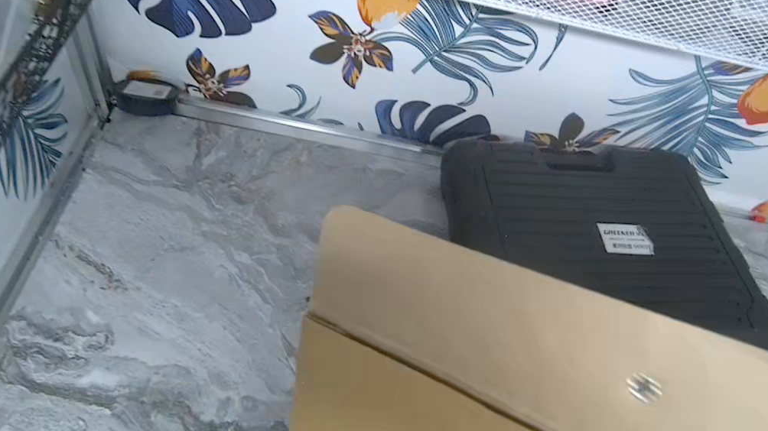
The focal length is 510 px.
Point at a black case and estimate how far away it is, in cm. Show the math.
Pixel: (527, 199)
Opposite edges: (444, 157), (744, 259)
Apparent span = √((744 − 444)² + (259 − 157)²) = 317 px
Physical span ≈ 39.0 cm
Distance from the camera = focal length × physical span / apparent span = 510 × 39.0 / 317 = 62.7 cm
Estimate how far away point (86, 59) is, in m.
0.649
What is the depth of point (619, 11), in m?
0.430
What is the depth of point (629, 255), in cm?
60.9
